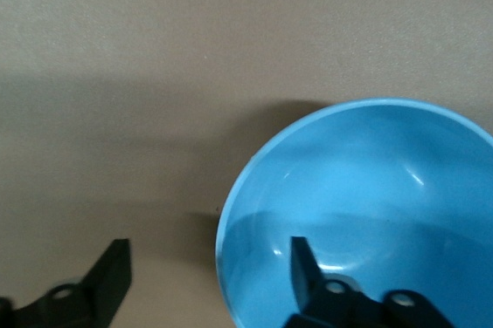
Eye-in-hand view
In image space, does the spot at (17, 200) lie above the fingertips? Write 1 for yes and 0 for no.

1.

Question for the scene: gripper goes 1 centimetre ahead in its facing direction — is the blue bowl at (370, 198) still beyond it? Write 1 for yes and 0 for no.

1

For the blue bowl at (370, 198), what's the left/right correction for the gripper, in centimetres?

Right by 8.6 centimetres.

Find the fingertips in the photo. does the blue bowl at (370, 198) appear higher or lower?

Higher.

